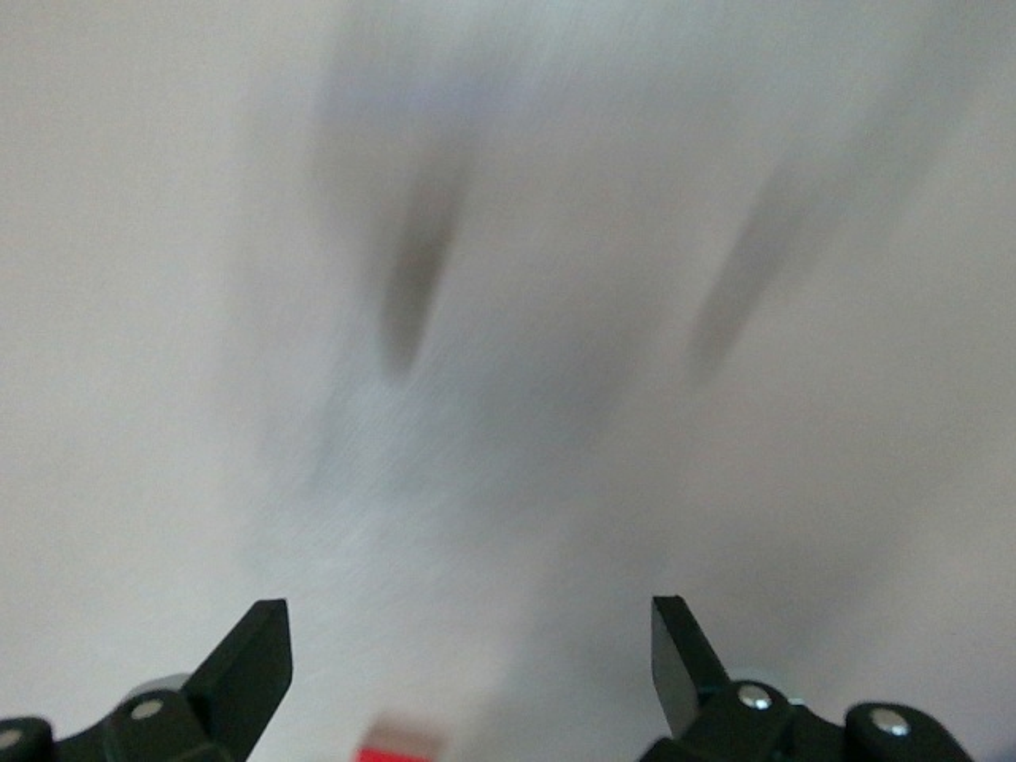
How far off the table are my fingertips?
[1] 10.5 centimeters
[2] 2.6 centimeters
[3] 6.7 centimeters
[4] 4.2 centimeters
3
